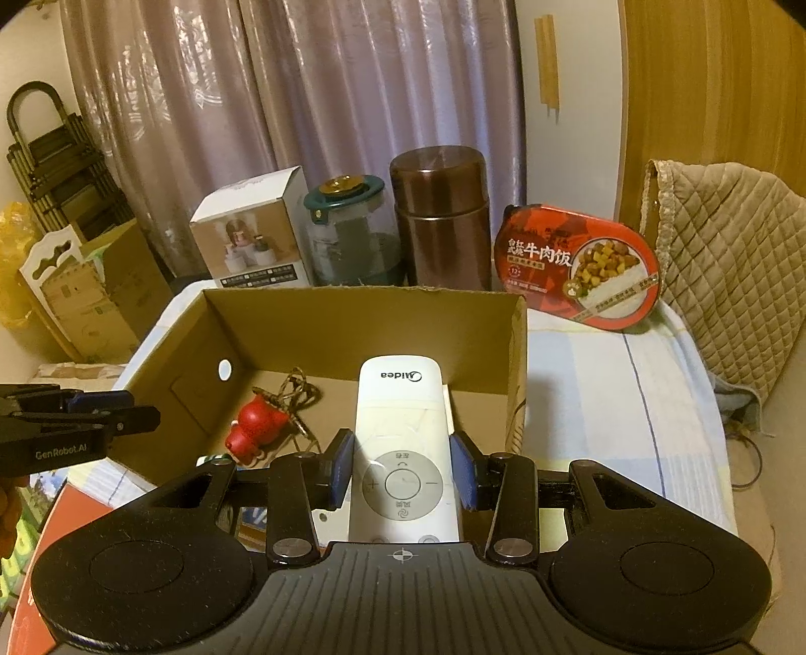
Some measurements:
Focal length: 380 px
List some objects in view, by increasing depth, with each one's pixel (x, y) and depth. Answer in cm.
red gourd ornament: [259, 423]; 34.9 cm
brown metal canister: [440, 192]; 37.4 cm
red food package: [601, 273]; 38.4 cm
brown cardboard carton: [227, 342]; 41.4 cm
white product box: [250, 233]; 41.9 cm
clear jar with green lid: [352, 234]; 43.2 cm
brown cardboard carton: [107, 303]; 88.0 cm
purple curtain: [184, 101]; 106.5 cm

